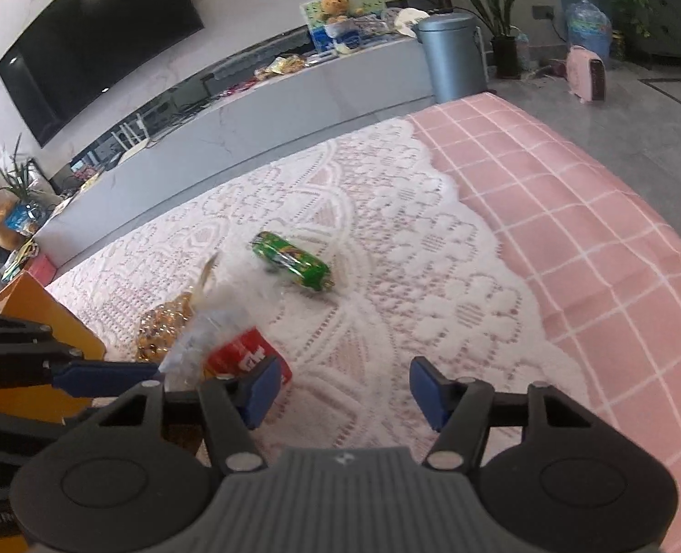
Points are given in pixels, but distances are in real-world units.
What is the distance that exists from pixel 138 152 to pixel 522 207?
1.694 meters

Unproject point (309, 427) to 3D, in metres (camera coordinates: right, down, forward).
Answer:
(-0.017, 0.081, 0.171)

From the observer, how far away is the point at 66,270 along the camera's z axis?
162.3 centimetres

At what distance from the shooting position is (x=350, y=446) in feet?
0.517

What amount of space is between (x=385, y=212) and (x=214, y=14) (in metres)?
1.635

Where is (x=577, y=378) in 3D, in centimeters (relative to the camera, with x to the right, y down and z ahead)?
(11.9, 5.1, 13.7)

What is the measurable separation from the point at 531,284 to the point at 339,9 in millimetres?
1625

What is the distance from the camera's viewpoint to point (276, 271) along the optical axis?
0.265 m

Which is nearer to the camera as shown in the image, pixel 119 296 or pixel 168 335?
pixel 168 335

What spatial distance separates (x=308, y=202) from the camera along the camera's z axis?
0.318 meters

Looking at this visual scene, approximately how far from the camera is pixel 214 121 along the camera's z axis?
1.364 m

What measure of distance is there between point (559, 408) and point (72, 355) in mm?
195

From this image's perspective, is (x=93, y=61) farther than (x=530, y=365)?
Yes

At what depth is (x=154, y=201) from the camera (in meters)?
1.572

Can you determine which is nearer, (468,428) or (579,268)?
(468,428)

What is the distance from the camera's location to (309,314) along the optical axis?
224mm

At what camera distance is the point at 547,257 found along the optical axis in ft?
0.626

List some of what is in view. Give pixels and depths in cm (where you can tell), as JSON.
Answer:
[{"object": "red packet", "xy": [248, 355]}, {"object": "orange box", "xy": [44, 321]}, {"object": "pink checked cloth", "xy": [580, 230], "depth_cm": 19.5}]
